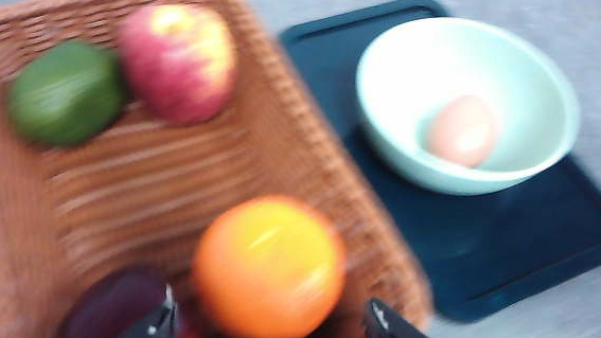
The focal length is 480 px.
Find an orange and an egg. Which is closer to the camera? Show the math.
Orange: at (269, 258), depth ≈ 23.2 cm
Egg: at (463, 131), depth ≈ 32.9 cm
Depths: 23.2 < 32.9
Closer to the camera: orange
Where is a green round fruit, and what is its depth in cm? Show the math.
Position in the image: (67, 94)
Edges: (17, 129), (118, 62)
Size in the image = sqrt((118 - 17)^2 + (129 - 62)^2) = 121 px
Physical size ≈ 7.5 cm
Depth = focal length * physical size / size in the image = 480 * 7.5 / 121 = 29.8 cm
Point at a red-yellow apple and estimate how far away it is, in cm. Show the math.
Position in the image: (178, 54)
Edges: (177, 4), (177, 122)
Size in the image = 122 - 4 = 118 px
Physical size ≈ 7.5 cm
Depth = focal length * physical size / size in the image = 480 * 7.5 / 118 = 30.5 cm
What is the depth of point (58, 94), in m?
0.289
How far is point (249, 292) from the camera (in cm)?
22.8
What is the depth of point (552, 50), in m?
0.435
